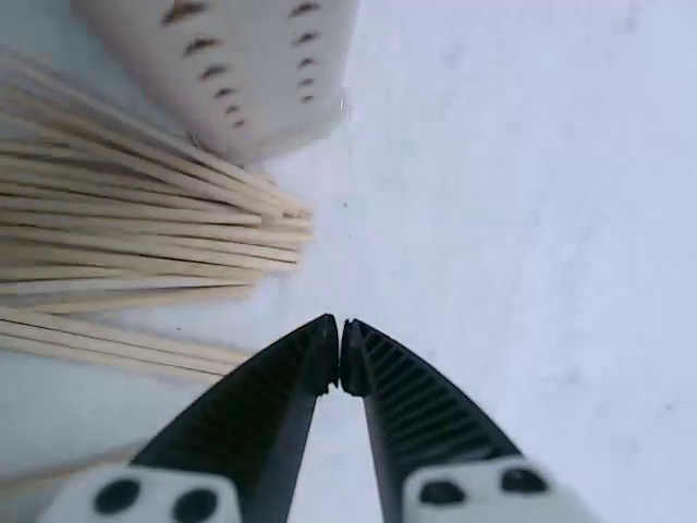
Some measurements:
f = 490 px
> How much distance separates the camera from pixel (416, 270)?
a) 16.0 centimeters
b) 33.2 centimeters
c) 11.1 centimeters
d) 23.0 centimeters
d
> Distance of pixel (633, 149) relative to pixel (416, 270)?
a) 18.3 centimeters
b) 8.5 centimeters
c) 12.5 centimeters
c
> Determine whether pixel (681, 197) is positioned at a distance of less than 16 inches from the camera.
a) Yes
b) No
a
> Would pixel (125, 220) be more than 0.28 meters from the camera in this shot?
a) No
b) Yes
a
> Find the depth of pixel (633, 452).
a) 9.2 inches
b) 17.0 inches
a
